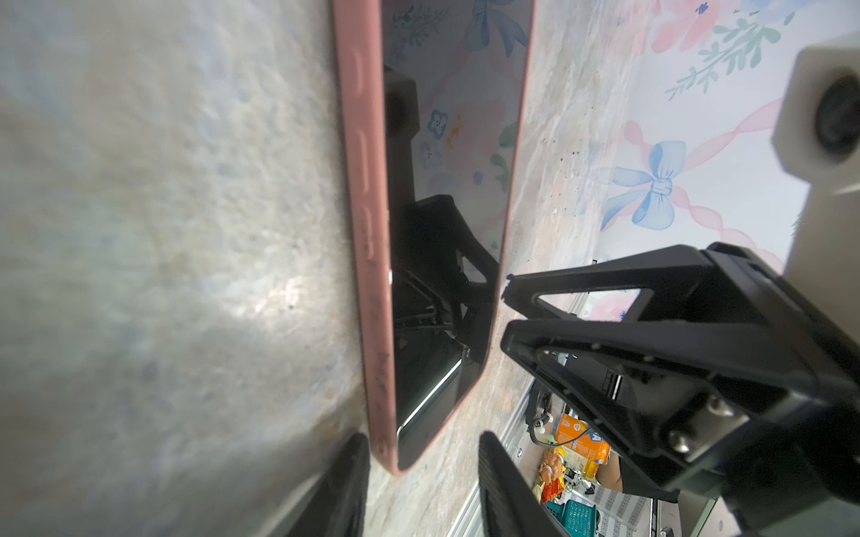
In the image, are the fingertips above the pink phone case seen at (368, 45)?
No.
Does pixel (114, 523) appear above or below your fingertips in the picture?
Below.
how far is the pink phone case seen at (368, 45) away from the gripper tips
9.9 cm.
